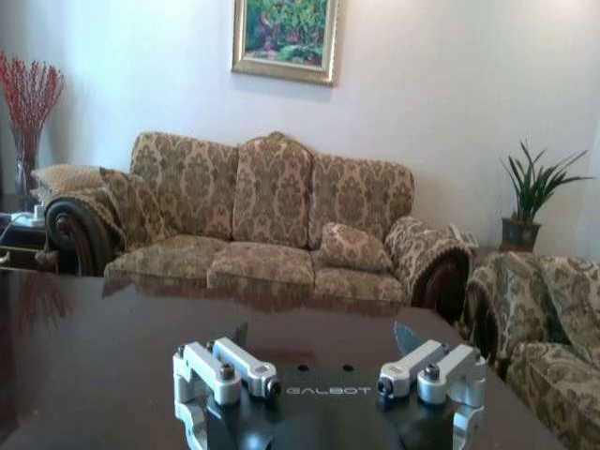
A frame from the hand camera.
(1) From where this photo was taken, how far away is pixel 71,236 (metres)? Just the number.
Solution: 1.59
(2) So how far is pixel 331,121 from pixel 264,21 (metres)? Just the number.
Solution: 0.77
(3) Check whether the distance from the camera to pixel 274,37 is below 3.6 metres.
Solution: yes
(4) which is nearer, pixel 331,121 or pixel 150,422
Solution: pixel 150,422
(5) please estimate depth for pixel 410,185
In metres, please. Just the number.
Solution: 2.22
